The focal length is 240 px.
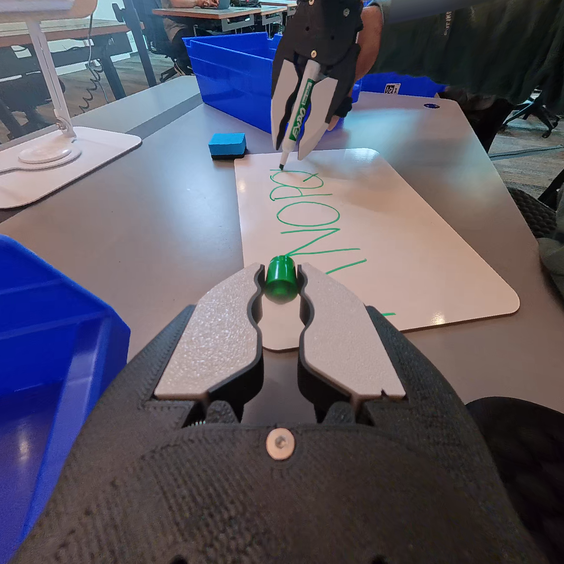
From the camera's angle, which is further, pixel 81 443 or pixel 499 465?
pixel 499 465

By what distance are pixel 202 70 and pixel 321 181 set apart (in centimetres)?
38.8

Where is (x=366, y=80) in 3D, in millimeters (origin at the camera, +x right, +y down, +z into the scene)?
(220, -524, 616)

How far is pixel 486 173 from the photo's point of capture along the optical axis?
1.139 ft

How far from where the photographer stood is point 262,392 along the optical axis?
0.506ft

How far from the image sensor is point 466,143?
41.4 centimetres

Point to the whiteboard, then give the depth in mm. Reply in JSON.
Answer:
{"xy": [411, 244], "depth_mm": 245}

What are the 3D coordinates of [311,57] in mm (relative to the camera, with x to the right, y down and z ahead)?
(33, -250, 264)

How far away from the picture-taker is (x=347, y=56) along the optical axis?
254 mm

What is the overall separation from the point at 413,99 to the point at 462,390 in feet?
2.282

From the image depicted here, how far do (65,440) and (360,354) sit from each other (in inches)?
4.72

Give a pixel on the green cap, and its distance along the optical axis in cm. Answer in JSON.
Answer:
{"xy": [280, 282], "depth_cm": 12.0}

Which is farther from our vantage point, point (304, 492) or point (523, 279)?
point (523, 279)

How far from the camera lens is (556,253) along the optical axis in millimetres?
217

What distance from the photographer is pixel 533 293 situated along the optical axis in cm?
20.8

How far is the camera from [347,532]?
3.9 centimetres

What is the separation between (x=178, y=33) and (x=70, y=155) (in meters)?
3.787

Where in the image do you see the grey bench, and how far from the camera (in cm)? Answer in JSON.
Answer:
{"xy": [152, 244], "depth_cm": 24.1}

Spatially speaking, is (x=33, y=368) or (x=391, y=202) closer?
(x=33, y=368)

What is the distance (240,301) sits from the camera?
0.096m
